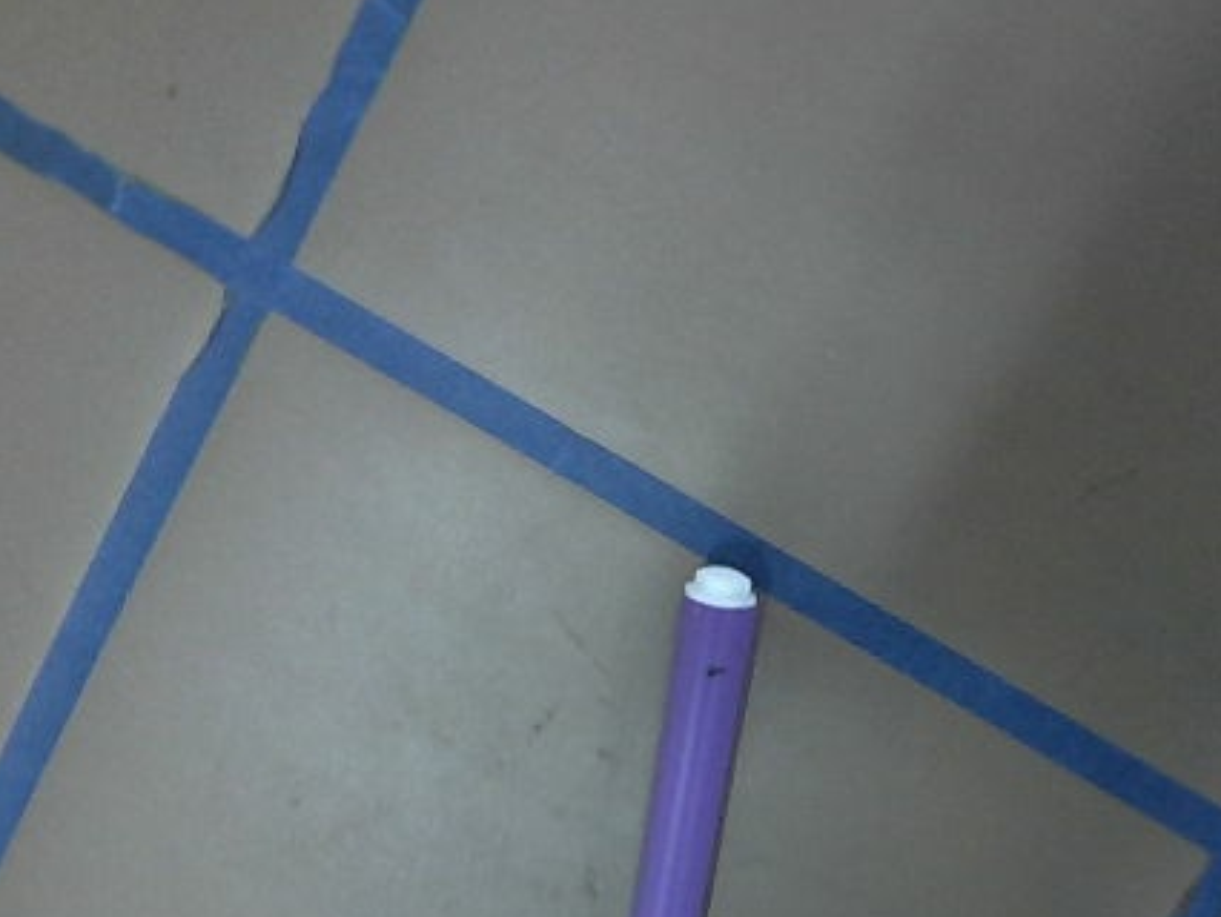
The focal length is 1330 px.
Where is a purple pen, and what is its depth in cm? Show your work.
Location: (715, 637)
Opposite edges: (641, 858), (712, 870)
Span in pixels = √((712 − 641)² + (870 − 858)²) = 72 px
Real span ≈ 1.5 cm
Depth = focal length × real span ÷ span in pixels = 1330 × 1.5 ÷ 72 = 27.7 cm
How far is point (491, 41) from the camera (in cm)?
26.3
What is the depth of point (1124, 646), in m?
0.285
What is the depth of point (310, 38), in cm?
26.3
